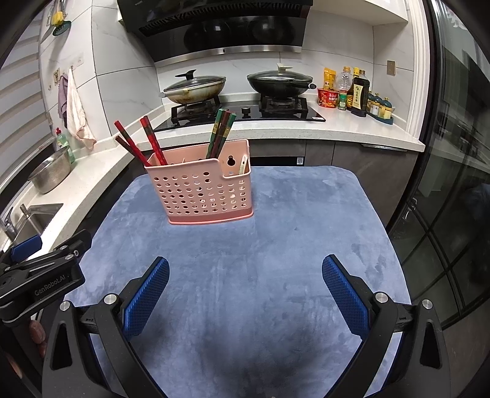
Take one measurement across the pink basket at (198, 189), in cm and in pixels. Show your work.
Actual size ≈ 15.9 cm
Edges: (195, 145), (204, 224)
Apparent size = √((204 - 195)² + (224 - 145)²) = 80 px
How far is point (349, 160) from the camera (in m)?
0.698
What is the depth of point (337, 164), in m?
0.716
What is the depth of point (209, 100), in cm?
87.6
